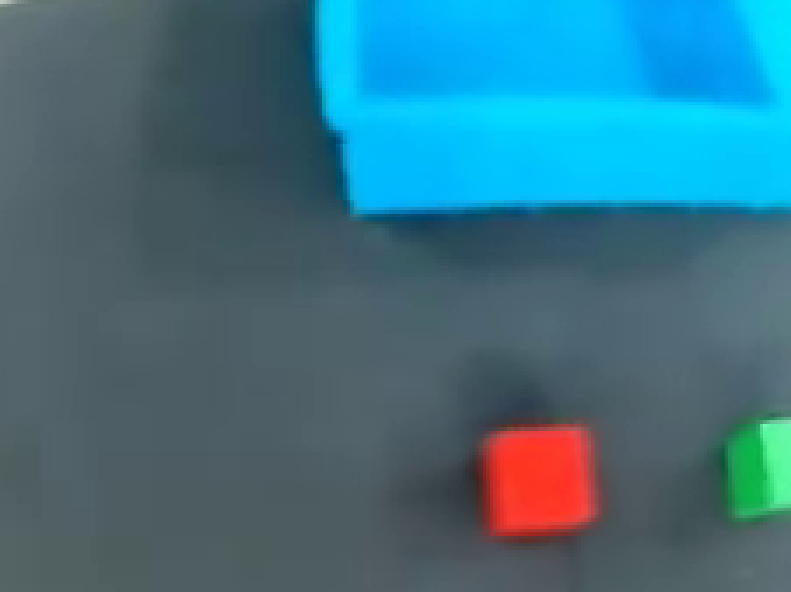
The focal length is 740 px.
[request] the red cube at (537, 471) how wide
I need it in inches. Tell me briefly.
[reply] 1.4 inches, roughly.
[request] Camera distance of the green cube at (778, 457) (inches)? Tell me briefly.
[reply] Approximately 9.3 inches.
